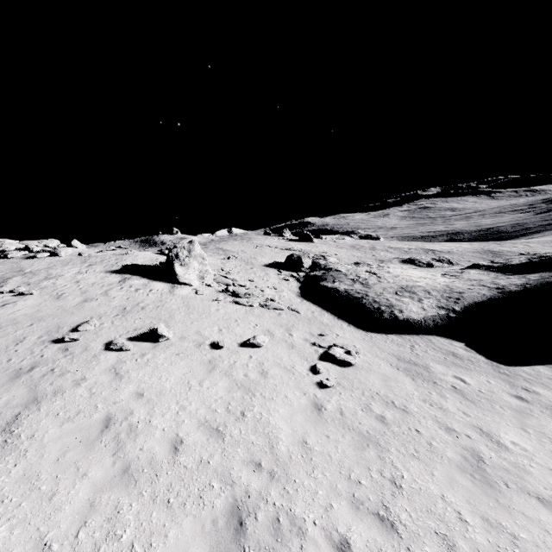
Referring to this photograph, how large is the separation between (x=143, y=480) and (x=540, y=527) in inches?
318

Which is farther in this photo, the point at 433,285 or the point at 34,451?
the point at 433,285

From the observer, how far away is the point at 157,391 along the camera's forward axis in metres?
8.73

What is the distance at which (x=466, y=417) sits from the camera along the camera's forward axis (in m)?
8.91

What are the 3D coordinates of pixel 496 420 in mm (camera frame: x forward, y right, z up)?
(8781, 7011, -4596)

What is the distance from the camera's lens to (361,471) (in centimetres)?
660

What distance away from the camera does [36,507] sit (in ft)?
17.1

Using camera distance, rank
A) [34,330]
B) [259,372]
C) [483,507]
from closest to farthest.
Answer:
[483,507], [259,372], [34,330]

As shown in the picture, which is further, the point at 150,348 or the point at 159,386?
the point at 150,348

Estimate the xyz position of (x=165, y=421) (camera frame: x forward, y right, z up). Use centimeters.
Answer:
(756, -304, -398)

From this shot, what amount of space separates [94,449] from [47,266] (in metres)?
18.1

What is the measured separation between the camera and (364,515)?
18.3 ft

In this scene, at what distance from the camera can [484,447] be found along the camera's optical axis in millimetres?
7590

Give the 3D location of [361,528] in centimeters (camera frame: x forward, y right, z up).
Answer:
(532, 165, -486)

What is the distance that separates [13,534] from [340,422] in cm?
738

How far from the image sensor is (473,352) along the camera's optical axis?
569 inches

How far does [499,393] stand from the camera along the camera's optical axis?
10.4 m

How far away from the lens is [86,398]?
8.14 metres

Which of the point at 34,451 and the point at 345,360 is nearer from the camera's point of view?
the point at 34,451

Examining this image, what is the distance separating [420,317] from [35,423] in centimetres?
1809

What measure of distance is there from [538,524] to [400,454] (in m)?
2.62

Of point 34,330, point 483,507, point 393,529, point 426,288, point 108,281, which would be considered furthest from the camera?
point 426,288

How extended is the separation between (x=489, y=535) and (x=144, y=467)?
7137mm
